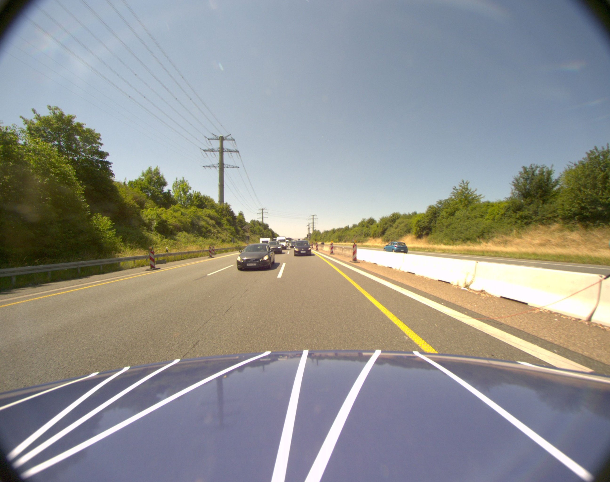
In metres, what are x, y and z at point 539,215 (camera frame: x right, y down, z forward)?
(28.19, -3.37, 25.87)

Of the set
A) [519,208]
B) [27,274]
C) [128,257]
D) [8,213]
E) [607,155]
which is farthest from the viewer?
[519,208]

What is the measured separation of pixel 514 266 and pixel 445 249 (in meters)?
18.5

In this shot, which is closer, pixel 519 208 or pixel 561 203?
pixel 561 203

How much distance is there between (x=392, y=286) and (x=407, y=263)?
3.02 meters

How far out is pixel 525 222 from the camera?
2702 cm

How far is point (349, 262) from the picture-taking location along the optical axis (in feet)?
49.1

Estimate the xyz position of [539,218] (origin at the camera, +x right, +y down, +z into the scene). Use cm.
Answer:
(2793, -298, 2565)

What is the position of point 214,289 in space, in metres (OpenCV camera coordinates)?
(-3.27, 1.64, 7.64)

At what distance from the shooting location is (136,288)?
8.28 metres

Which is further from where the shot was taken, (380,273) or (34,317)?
(380,273)

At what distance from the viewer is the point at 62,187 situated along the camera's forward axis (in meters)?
12.5

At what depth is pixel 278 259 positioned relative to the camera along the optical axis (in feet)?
63.2

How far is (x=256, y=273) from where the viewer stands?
11.2 metres

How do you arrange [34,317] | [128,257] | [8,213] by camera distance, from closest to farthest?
[34,317] < [8,213] < [128,257]

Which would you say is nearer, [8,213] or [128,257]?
[8,213]

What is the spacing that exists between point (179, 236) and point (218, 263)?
17.7 m

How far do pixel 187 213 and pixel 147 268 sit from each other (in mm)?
27051

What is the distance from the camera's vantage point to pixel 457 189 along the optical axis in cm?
4108

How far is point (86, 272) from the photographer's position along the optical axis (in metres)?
12.1

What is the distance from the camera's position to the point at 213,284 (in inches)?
340

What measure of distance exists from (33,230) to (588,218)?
44.8 metres

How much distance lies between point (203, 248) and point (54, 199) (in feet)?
60.4
